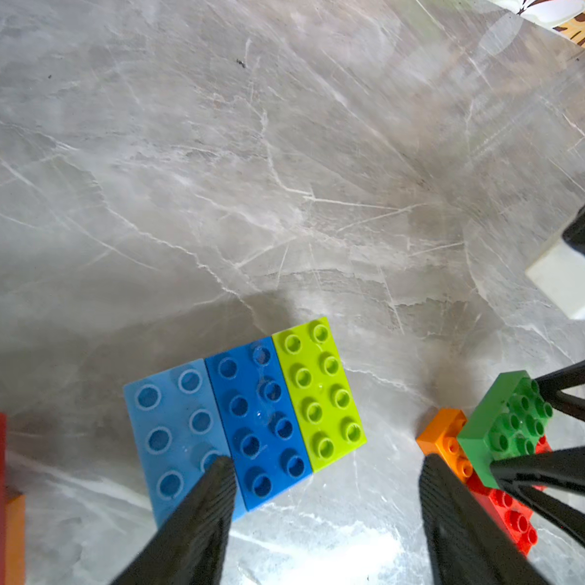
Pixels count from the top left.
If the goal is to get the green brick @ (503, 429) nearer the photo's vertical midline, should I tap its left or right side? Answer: right
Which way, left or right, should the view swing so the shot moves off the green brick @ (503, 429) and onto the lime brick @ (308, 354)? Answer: left
